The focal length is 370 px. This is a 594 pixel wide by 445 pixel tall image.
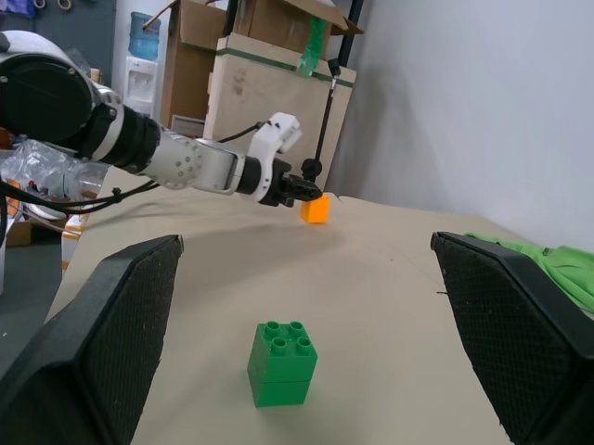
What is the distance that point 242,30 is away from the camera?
3.336 feet

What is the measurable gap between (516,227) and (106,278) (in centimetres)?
89.7

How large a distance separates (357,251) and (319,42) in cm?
82.7

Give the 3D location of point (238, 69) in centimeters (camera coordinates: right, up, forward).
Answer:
(-14.6, 42.7, 102.1)

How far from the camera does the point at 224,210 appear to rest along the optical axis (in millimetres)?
516

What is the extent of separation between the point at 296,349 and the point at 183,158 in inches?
9.45

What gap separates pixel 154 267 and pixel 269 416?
0.573 ft

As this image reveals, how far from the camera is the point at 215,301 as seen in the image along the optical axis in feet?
1.02

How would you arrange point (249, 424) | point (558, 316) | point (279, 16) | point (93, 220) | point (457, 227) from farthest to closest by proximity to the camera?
point (279, 16), point (457, 227), point (93, 220), point (249, 424), point (558, 316)

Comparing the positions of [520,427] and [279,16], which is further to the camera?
[279,16]

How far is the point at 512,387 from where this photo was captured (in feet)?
0.23

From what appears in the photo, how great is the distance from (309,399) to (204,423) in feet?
0.23

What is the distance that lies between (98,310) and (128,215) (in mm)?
408

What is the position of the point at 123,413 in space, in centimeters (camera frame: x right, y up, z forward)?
(-3.0, -3.5, 6.6)

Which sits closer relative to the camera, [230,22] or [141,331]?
[141,331]

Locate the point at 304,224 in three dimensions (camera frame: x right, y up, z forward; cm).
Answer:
(2.1, -0.5, 53.5)

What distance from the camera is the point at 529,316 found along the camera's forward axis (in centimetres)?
6.4

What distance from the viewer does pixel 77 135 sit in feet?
0.96

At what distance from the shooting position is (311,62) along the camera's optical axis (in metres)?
1.10

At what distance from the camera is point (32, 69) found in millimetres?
243

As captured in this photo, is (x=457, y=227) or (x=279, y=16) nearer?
(x=457, y=227)

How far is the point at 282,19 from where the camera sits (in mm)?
1013

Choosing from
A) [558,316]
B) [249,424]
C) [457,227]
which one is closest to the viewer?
[558,316]
